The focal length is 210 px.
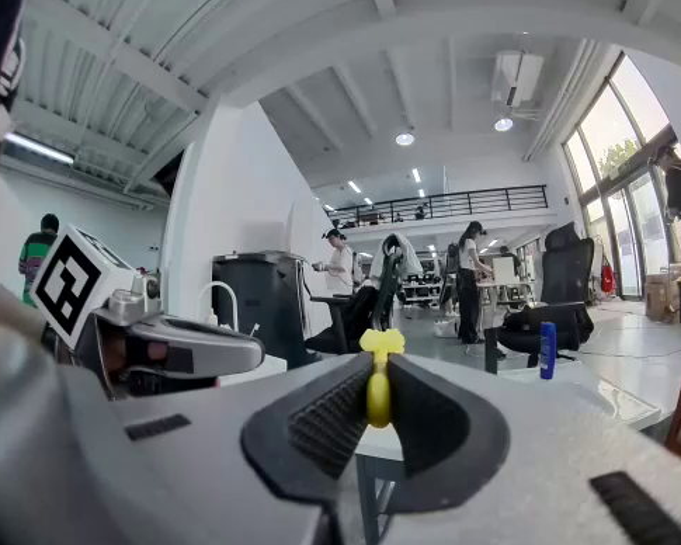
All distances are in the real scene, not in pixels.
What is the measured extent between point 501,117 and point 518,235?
141.39 inches

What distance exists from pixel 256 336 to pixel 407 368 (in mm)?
1486

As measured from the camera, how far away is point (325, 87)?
387.8 centimetres

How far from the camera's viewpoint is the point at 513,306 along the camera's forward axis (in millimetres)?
1271

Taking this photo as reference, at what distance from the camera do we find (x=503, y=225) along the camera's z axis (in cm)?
472.2

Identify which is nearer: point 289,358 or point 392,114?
point 289,358

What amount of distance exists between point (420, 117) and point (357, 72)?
2141 mm

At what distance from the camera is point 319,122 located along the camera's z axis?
4.881 meters

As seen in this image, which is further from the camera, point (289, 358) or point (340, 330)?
point (289, 358)

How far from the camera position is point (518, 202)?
451.0cm

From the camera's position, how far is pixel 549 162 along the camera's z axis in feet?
11.506

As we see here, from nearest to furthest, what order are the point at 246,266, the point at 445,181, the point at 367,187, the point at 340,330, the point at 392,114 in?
the point at 340,330
the point at 246,266
the point at 392,114
the point at 445,181
the point at 367,187

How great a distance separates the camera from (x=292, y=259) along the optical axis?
1649mm

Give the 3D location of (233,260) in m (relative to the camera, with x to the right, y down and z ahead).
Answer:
(-0.775, -0.074, 1.493)

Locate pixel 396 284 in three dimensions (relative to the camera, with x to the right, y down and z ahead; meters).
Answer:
(0.391, 0.088, 1.442)

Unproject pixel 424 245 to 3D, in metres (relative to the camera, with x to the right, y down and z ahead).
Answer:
(2.668, -0.852, 6.266)

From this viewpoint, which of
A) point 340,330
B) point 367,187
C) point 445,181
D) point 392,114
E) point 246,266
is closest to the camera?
point 340,330

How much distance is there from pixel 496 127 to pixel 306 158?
5.751 m

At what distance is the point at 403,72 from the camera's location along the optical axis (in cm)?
325.6

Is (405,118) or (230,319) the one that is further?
(405,118)

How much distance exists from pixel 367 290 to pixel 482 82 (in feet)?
18.040

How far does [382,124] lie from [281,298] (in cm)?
582.2

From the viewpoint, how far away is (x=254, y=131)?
2.698m
